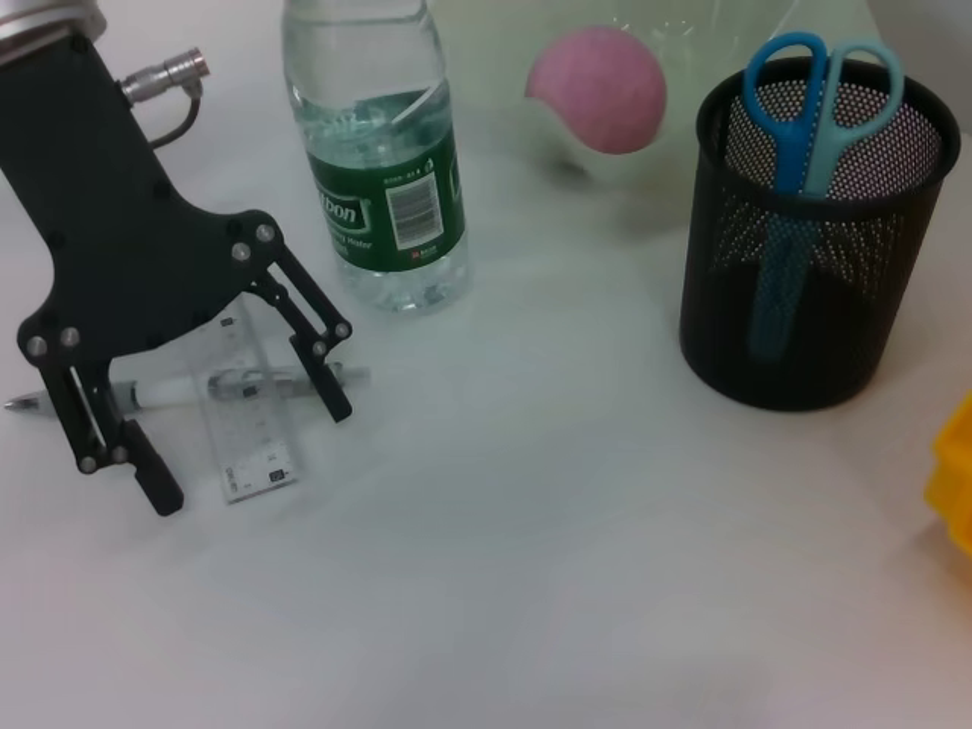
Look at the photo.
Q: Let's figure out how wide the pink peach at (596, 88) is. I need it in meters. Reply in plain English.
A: To grasp the pink peach at (596, 88), the gripper must open about 0.064 m.
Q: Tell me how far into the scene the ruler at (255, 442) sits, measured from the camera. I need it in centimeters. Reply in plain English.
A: Relative to the camera, the ruler at (255, 442) sits at a depth of 35.9 cm.
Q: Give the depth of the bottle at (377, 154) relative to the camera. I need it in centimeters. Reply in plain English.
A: The bottle at (377, 154) lies at roughly 34.1 cm from the camera.
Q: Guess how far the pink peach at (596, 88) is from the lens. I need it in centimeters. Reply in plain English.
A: The distance between the lens and the pink peach at (596, 88) is 41.9 cm.
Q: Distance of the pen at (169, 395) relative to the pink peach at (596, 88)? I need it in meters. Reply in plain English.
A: The pen at (169, 395) lies at a distance from the pink peach at (596, 88) of about 0.230 m.
